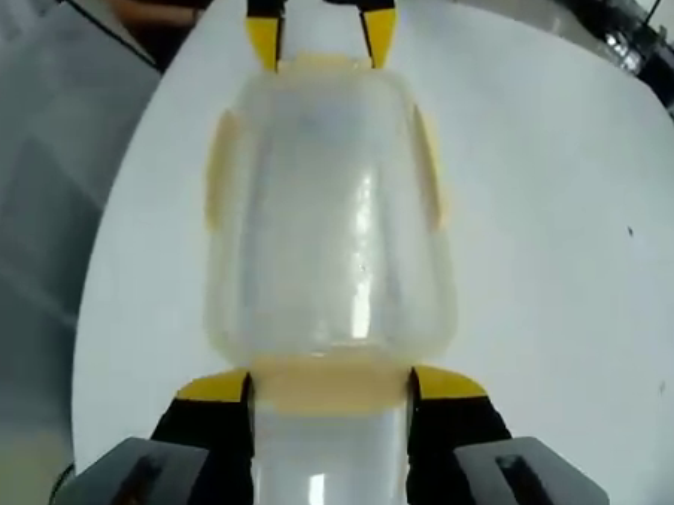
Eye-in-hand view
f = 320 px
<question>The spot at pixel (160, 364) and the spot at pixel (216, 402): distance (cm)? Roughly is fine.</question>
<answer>approx. 15 cm</answer>
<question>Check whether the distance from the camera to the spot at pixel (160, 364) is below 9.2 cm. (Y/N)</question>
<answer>N</answer>
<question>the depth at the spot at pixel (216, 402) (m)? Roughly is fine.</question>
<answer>approx. 0.08 m</answer>
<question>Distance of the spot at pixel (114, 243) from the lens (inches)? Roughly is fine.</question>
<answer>approx. 9 in</answer>
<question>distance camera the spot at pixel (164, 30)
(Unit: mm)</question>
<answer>approx. 511 mm</answer>
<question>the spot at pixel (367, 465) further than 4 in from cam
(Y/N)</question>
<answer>Y</answer>
